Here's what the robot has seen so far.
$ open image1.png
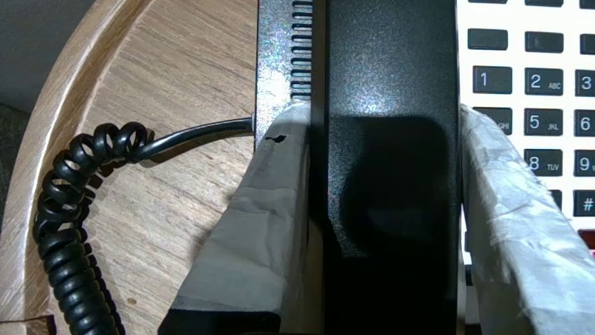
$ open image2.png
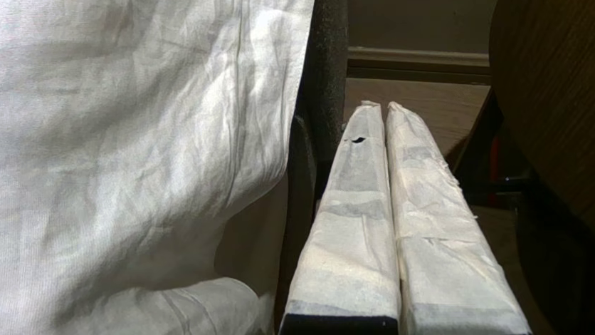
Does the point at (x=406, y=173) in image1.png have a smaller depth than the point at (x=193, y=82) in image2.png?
Yes
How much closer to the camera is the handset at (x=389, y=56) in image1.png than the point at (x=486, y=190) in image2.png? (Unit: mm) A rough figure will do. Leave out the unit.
665
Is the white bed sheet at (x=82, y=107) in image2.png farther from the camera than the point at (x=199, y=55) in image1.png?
No
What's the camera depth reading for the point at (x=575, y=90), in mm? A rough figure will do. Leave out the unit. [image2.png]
251
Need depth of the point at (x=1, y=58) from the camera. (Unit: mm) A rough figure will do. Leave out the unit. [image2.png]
149
